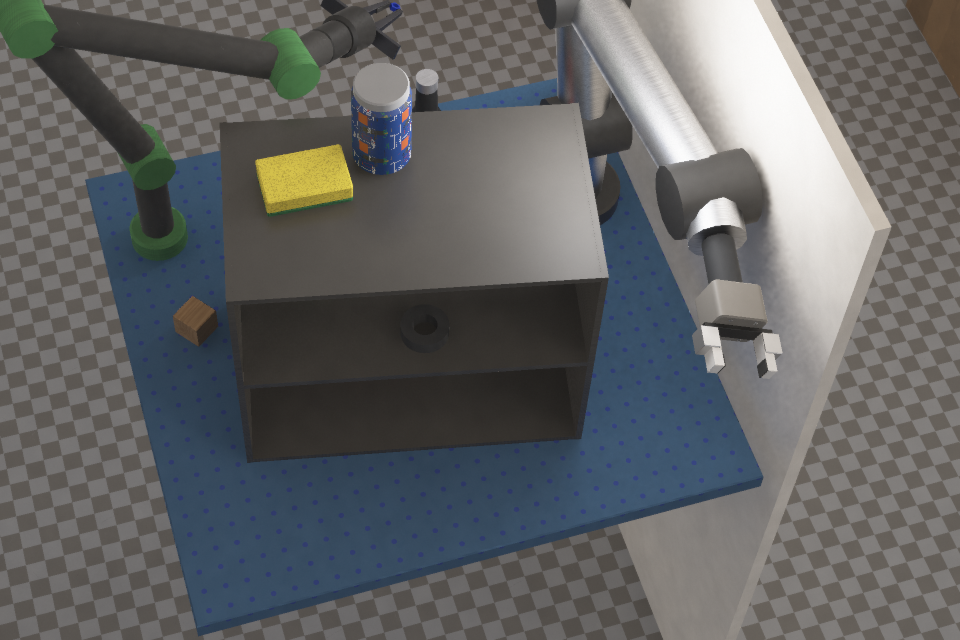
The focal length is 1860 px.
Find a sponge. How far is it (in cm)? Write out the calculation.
Location: (304, 180)
Edge pixels: (260, 188), (348, 171)
Apparent span = √((348 − 260)² + (188 − 171)²) = 90 px
Physical span ≈ 10.7 cm
Depth = focal length × physical span ÷ apparent span = 1860 × 10.7 ÷ 90 = 221.1 cm
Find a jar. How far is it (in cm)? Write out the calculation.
Location: (381, 118)
Edge pixels: (351, 119), (411, 119)
Apparent span = 411 − 351 = 60 px
Physical span ≈ 7.1 cm
Depth = focal length × physical span ÷ apparent span = 1860 × 7.1 ÷ 60 = 220.1 cm
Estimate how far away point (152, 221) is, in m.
2.604
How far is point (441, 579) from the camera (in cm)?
336.8
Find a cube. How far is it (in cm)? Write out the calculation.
Location: (195, 321)
Edge pixels: (179, 310), (212, 332)
Apparent span = √((212 − 179)² + (332 − 310)²) = 40 px
Physical span ≈ 5.5 cm
Depth = focal length × physical span ÷ apparent span = 1860 × 5.5 ÷ 40 = 255.8 cm
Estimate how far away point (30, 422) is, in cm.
351.5
